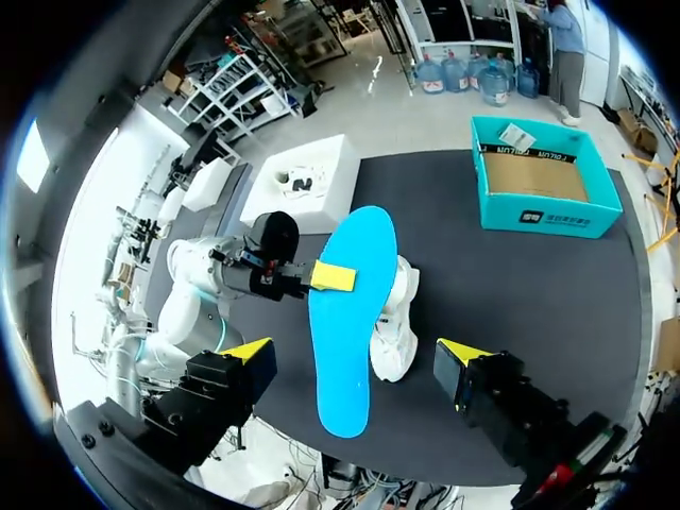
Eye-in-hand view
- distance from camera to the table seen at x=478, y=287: 19 in.
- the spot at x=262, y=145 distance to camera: 115 in.
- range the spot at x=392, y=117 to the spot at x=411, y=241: 80 in.
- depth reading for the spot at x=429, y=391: 17 in.
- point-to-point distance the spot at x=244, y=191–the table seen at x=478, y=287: 53 in.
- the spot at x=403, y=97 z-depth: 80 in.
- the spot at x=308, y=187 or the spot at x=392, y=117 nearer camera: The spot at x=308, y=187.
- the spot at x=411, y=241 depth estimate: 23 in.
